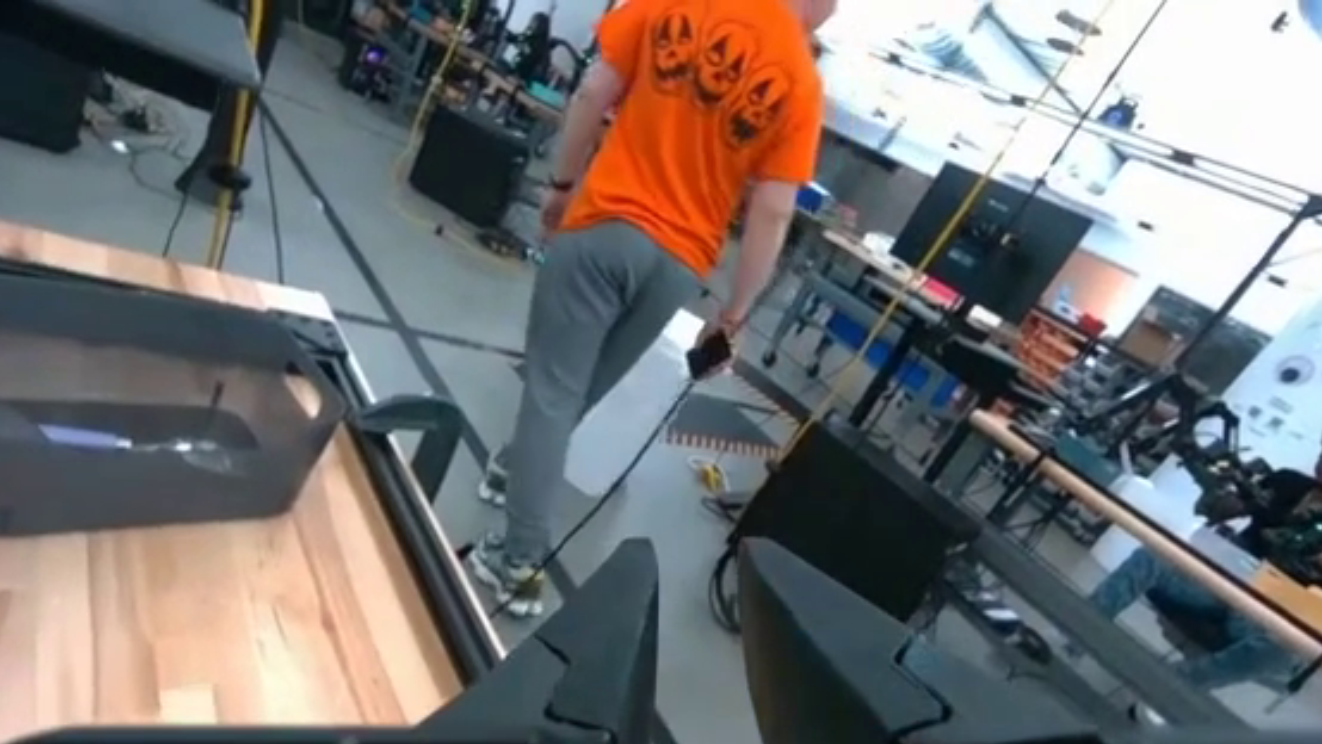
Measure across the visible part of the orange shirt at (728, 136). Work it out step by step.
True span ≈ 39.1 cm
Opposite edges: (617, 116), (814, 152)
Span in pixels = sqrt((814 - 617)^2 + (152 - 116)^2) = 200 px
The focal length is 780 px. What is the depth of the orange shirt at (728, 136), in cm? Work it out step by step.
Depth = focal length * true span / span in pixels = 780 * 39.1 / 200 = 152.5 cm
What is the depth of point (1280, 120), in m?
3.549
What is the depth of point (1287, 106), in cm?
352.4
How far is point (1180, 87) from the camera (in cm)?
378.5
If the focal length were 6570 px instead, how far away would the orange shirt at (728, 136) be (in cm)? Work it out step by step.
Depth = focal length * true span / span in pixels = 6570 * 39.1 / 200 = 1284.4 cm
